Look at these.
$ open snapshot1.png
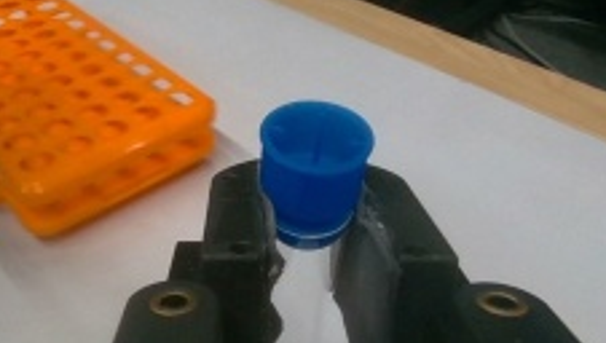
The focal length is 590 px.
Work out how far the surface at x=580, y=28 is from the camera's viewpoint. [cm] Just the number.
189.4
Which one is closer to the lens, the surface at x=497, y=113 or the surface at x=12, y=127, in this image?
surface at x=12, y=127
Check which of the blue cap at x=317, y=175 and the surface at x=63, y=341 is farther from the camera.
surface at x=63, y=341
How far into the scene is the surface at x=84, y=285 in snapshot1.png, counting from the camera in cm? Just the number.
29.1
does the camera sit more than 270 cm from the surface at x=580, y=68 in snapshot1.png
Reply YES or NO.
NO
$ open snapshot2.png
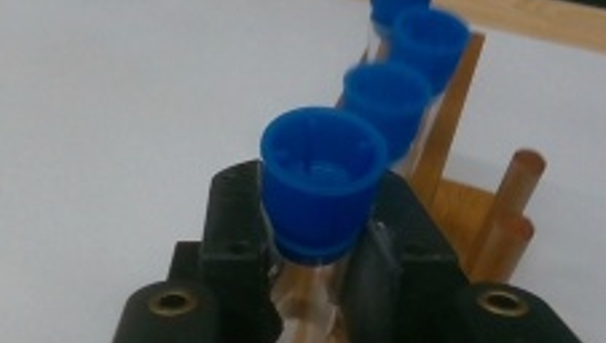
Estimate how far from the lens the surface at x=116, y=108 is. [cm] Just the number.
30.0
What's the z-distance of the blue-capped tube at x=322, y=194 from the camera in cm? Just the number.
7.7
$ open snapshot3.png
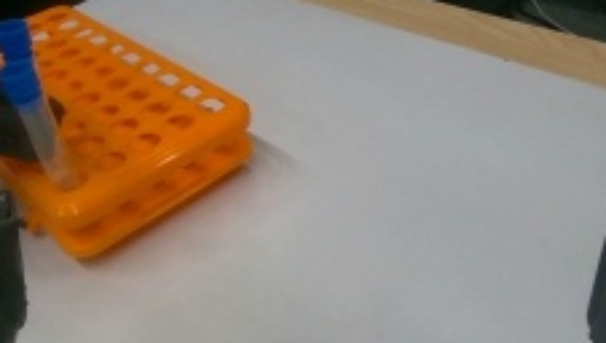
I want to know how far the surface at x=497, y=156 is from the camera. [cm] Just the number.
35.1
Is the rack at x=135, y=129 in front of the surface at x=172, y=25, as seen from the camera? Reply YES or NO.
YES
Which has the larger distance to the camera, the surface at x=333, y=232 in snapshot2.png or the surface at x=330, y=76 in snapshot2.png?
surface at x=330, y=76 in snapshot2.png
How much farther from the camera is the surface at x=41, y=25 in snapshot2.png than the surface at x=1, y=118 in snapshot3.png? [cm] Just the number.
9.3
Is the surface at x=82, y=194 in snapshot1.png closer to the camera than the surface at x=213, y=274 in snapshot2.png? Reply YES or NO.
NO
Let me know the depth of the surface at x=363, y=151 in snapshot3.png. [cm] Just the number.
36.3
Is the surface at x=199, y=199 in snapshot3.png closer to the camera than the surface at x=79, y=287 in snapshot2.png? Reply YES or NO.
NO
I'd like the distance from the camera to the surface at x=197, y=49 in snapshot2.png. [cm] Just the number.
34.3
